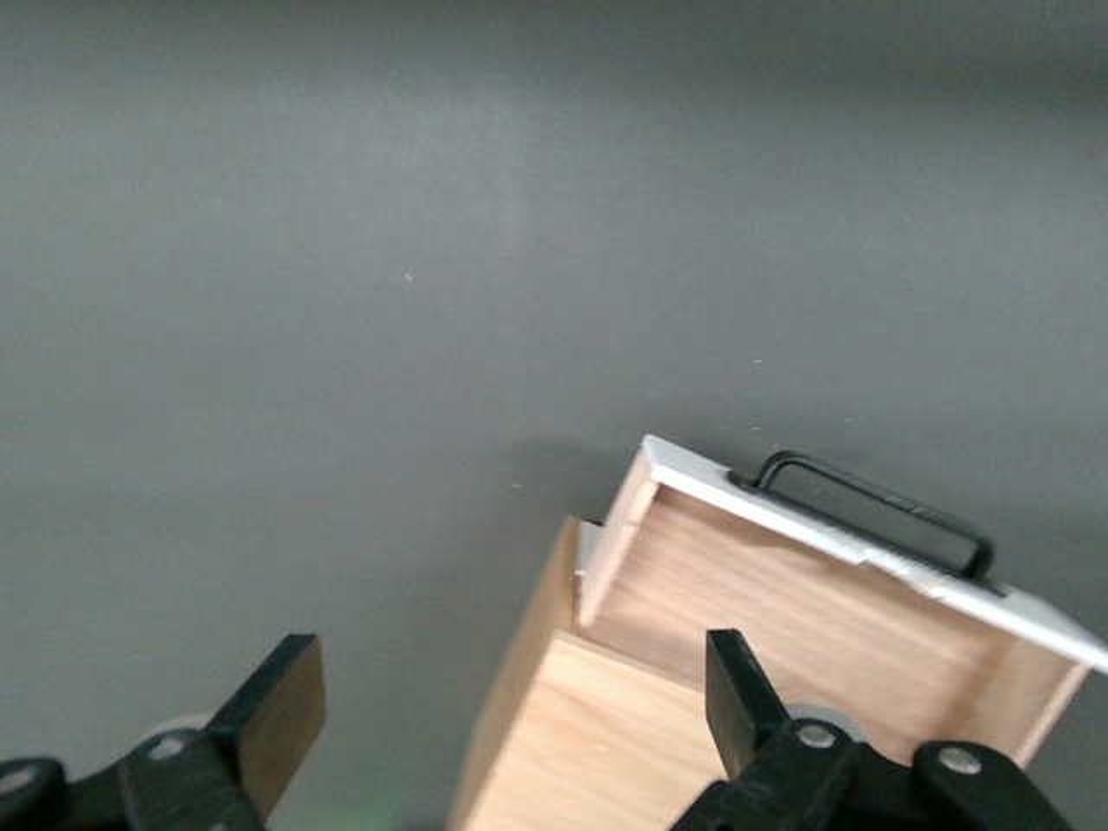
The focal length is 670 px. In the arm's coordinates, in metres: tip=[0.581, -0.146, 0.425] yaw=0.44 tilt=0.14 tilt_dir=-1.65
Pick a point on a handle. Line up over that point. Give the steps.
Handle: at (982, 554)
Going straight down, the gripper lands at: (582, 390)
Gap right in the picture: about 0.282 m
Gap up in the picture: about -0.098 m
Picture right, in the arm's axes = (cos(yaw), sin(yaw)) = (cos(0.44), sin(0.44)) = (0.905, 0.426)
Picture up, in the arm's axes = (-sin(yaw), cos(yaw)) = (-0.426, 0.905)
Move = gap right * picture right + gap up * picture up = 0.282 * (0.905, 0.426) + (-0.098) * (-0.426, 0.905) = (0.297, 0.031) m
New position = tip + move = (0.581, -0.146) + (0.297, 0.031) = (0.878, -0.115) m
Distance to move = sqrt(0.297^2 + 0.031^2) = 0.299 m
Lined up to begin with (within 0.02 m)? 0.299 >= 0.02, so no
